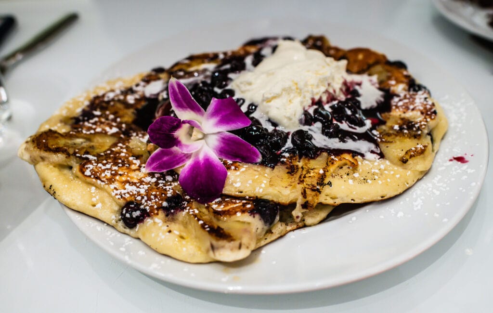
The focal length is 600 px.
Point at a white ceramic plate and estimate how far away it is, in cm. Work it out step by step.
Location: (346, 232)
Edge pixels: (71, 217), (486, 164)
Span in pixels = sqrt((486 - 71)^2 + (217 - 164)^2) = 418 px
Physical span ≈ 20.9 cm
Depth = focal length * physical span / span in pixels = 600 * 20.9 / 418 = 30.0 cm
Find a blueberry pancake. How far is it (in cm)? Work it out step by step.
Location: (291, 130)
Edge pixels: (39, 175), (442, 116)
Span in pixels = sqrt((442 - 39)^2 + (175 - 116)^2) = 407 px
Physical span ≈ 22.6 cm
Depth = focal length * physical span / span in pixels = 600 * 22.6 / 407 = 33.3 cm
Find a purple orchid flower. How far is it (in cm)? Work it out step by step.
Location: (200, 142)
Edge pixels: (172, 77), (218, 195)
Span in pixels = sqrt((218 - 172)^2 + (195 - 77)^2) = 127 px
Physical span ≈ 6.8 cm
Depth = focal length * physical span / span in pixels = 600 * 6.8 / 127 = 32.1 cm
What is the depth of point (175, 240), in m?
0.296
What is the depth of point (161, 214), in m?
0.308
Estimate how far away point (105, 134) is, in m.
0.356
